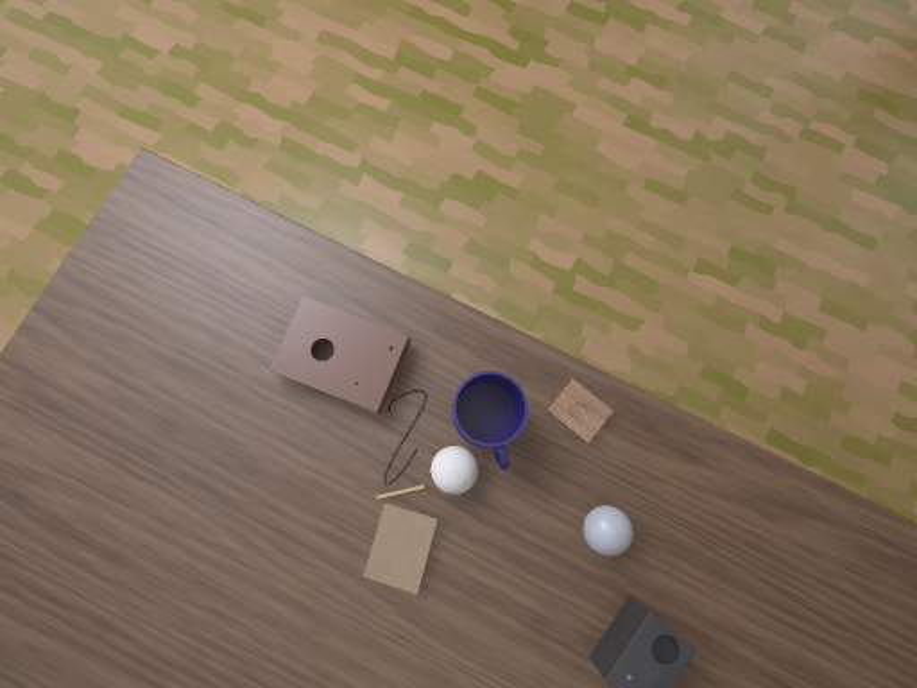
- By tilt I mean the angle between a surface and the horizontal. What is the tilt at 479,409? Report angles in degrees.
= 0
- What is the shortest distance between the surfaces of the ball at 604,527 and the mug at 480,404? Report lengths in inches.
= 4.4
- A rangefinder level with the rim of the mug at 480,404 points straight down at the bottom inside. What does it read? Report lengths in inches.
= 3.4
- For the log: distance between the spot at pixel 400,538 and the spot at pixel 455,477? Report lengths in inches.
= 4.4
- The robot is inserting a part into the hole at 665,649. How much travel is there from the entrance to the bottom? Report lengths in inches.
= 0.7
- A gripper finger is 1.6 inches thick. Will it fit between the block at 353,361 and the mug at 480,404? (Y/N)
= Y.
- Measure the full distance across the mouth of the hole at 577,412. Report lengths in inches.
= 1.0
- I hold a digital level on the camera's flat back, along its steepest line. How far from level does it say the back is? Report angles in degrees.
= 11
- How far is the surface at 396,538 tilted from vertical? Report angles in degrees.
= 80
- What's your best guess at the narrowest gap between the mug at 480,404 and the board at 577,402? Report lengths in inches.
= 1.5
